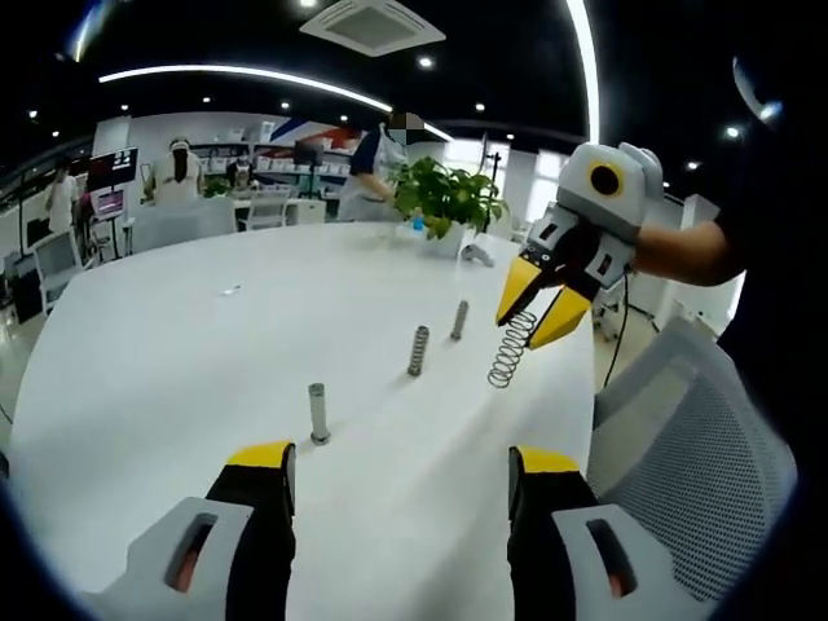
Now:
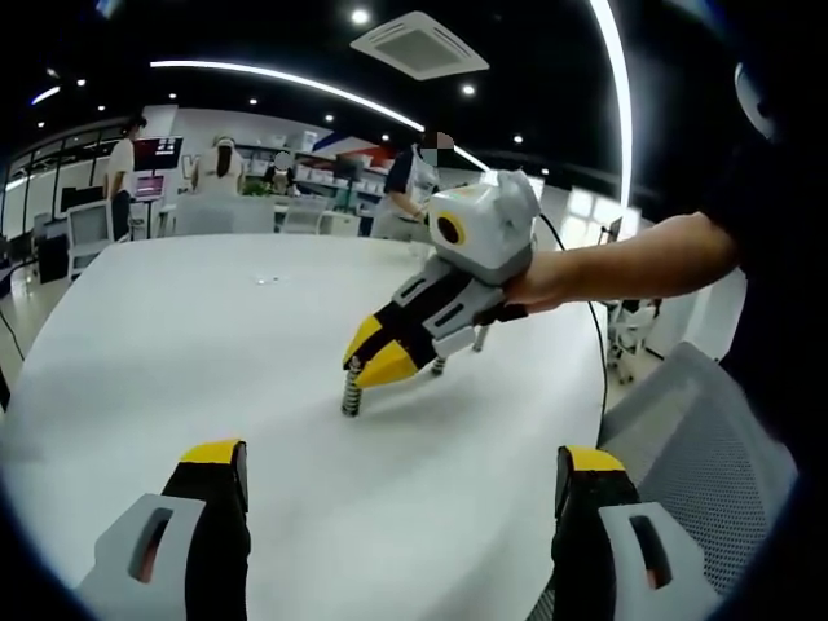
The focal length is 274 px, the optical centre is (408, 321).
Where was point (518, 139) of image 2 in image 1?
[480, 106]
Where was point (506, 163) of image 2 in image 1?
[469, 131]
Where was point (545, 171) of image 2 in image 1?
[510, 136]
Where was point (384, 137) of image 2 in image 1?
[343, 118]
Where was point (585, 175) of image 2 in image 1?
[550, 137]
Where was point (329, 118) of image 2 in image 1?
[285, 105]
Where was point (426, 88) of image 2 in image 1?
[382, 64]
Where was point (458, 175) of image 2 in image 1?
[422, 149]
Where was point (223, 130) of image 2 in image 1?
[177, 133]
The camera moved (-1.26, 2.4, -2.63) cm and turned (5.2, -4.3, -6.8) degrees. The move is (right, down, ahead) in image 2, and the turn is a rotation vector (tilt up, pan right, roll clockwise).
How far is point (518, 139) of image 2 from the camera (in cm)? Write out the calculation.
Match in image 1: (480, 106)
Lens distortion: too large to triangulate
Depth ≈ 363.5 cm
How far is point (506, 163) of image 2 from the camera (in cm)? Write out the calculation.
Match in image 1: (469, 131)
Lens distortion: too large to triangulate
Depth ≈ 445.3 cm
